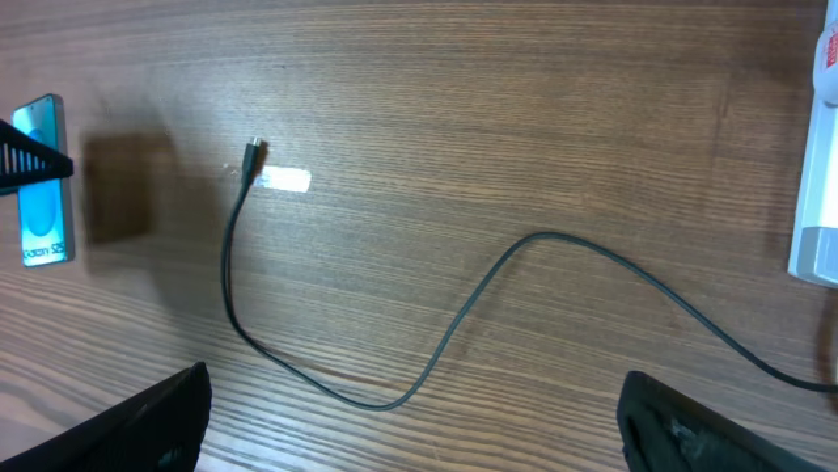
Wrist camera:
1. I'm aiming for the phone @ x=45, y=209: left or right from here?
left
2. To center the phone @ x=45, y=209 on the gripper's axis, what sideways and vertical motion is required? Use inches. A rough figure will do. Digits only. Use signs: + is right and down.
[-12, 2]
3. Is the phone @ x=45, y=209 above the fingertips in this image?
yes
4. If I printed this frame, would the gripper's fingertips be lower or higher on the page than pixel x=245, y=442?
higher
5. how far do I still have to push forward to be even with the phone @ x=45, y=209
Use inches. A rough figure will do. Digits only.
10
